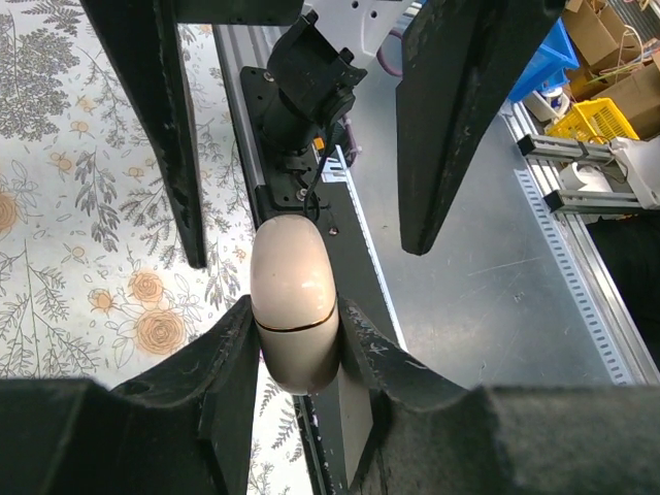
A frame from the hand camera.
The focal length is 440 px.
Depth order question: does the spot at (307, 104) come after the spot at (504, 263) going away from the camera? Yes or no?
No.
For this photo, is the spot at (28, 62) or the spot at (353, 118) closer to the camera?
The spot at (28, 62).
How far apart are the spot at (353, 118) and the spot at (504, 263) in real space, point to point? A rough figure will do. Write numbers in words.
Two hundred ninety-one millimetres.
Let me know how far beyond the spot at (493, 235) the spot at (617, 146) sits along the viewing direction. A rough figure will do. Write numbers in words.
Two hundred fifty-one millimetres.
